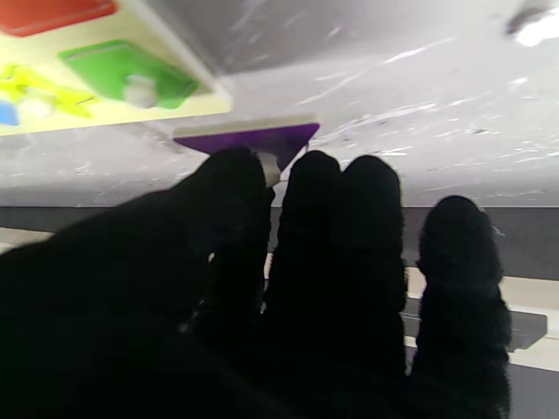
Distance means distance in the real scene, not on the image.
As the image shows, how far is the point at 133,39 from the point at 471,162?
229 millimetres

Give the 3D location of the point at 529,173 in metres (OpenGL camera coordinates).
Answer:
(0.192, 0.028, -0.254)

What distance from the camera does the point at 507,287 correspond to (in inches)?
15.64

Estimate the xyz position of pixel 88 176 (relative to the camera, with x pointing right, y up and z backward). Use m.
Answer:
(-0.205, 0.036, -0.329)

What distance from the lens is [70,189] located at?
413 mm

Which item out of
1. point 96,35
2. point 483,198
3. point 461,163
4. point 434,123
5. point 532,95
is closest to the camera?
point 96,35

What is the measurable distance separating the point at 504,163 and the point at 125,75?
248 mm

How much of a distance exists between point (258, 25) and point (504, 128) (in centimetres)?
14.8

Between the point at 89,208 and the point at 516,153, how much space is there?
0.631 m

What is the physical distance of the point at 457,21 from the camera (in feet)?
0.327

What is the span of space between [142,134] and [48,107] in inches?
2.62

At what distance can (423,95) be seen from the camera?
0.145m

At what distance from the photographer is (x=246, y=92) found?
0.146 m

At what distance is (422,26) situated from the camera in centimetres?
10.3

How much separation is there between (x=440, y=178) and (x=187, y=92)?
23.0cm

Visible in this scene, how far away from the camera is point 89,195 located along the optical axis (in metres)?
0.448

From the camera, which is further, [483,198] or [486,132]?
[483,198]

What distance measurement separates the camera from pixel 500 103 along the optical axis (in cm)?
15.0

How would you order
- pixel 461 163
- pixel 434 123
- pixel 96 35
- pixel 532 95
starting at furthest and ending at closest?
pixel 461 163 → pixel 434 123 → pixel 532 95 → pixel 96 35

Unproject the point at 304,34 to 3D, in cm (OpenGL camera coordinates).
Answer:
(0.8, 5.9, -10.7)

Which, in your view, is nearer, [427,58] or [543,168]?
[427,58]

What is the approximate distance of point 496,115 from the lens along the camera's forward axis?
0.530 feet

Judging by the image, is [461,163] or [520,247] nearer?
[461,163]
